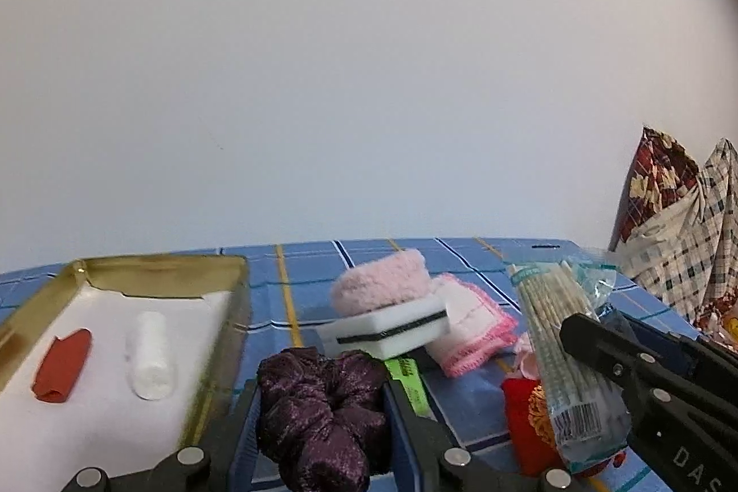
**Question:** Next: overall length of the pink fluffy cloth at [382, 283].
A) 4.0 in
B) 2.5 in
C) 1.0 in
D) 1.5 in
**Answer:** B

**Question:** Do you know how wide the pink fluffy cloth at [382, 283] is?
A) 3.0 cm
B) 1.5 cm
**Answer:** A

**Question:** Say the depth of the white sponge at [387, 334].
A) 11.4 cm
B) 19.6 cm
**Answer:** B

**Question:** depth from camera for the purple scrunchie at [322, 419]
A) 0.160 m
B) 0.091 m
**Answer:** B

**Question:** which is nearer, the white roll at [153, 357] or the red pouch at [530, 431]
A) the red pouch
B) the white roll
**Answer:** A

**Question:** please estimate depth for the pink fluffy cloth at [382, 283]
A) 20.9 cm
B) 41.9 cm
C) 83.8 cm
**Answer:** A

